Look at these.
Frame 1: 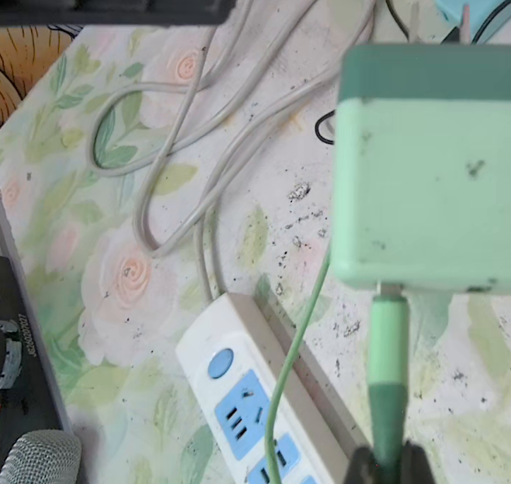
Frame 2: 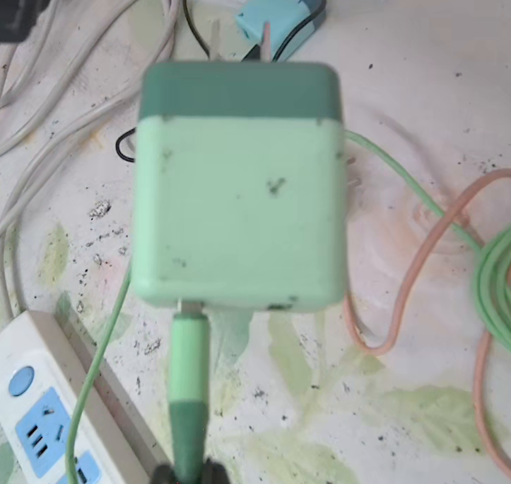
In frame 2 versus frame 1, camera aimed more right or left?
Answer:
right
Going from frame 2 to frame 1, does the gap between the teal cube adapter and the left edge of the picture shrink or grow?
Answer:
grow
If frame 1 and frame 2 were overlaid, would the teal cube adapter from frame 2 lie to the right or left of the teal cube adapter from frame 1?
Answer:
left
